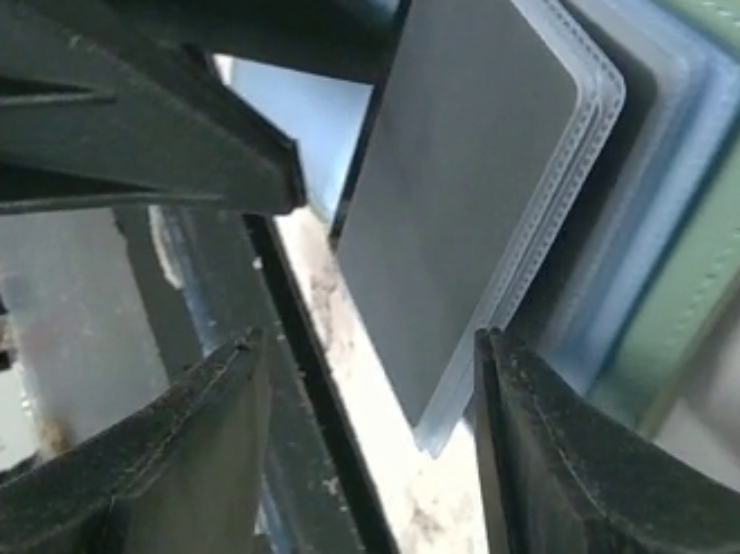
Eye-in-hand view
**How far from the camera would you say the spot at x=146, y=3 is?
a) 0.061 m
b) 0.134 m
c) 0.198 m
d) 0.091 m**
c) 0.198 m

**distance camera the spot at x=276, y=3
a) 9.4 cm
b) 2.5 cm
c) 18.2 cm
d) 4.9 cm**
c) 18.2 cm

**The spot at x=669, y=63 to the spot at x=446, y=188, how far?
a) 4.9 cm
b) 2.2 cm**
a) 4.9 cm

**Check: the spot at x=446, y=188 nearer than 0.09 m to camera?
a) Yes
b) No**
b) No

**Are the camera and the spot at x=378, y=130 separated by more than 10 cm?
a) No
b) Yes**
b) Yes

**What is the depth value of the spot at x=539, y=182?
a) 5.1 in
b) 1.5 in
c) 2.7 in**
a) 5.1 in

